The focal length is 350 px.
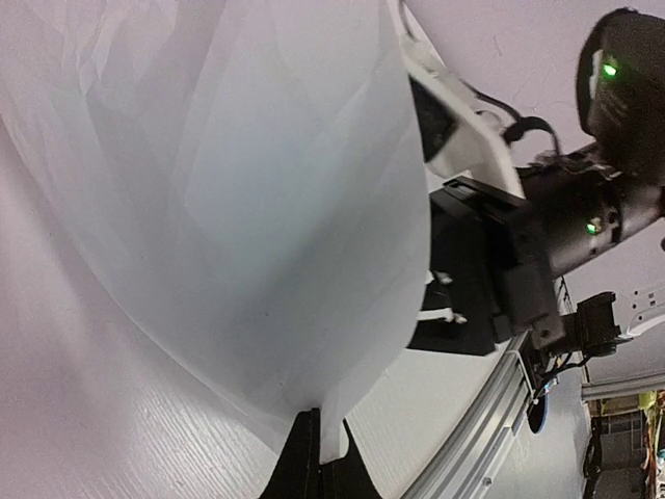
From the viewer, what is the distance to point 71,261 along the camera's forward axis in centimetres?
16.6

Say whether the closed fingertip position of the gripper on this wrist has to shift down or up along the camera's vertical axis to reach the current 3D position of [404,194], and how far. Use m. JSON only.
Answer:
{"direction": "up", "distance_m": 0.069}

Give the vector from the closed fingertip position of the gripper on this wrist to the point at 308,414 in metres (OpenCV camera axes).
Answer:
(-0.004, -0.007, -0.008)

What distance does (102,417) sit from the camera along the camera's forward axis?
0.151 meters

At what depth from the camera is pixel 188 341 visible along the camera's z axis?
0.636 ft

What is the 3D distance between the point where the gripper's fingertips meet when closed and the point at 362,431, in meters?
0.188

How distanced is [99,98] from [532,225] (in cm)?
25.4

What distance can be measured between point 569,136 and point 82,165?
0.702 meters

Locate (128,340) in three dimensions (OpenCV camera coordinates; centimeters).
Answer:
(-11.1, 5.5, 17.5)

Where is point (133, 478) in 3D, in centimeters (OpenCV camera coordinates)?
(-10.7, 13.2, 14.8)

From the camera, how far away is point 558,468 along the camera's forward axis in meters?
0.445

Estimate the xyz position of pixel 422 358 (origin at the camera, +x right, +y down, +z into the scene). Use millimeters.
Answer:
(94, 110, 317)

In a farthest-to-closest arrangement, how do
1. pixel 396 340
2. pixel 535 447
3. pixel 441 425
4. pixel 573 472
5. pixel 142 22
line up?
1. pixel 573 472
2. pixel 535 447
3. pixel 441 425
4. pixel 142 22
5. pixel 396 340

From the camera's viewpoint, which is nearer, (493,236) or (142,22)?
(493,236)

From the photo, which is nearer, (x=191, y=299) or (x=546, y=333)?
(x=546, y=333)

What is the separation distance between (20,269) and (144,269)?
7.7 cm

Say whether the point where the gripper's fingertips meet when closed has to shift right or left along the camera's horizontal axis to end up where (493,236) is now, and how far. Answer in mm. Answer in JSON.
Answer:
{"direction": "right", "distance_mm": 66}

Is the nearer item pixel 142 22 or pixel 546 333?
pixel 546 333

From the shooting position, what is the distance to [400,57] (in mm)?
117

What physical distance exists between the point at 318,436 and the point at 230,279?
0.456ft

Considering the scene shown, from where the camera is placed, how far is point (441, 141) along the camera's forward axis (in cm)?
13.9

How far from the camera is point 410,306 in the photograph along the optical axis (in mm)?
125

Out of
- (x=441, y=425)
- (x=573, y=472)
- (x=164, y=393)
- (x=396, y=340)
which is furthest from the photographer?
(x=573, y=472)

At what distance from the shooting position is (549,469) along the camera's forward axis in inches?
16.44

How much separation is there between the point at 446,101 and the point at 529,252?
0.223 ft

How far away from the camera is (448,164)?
0.143 meters

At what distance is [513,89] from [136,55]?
634 mm
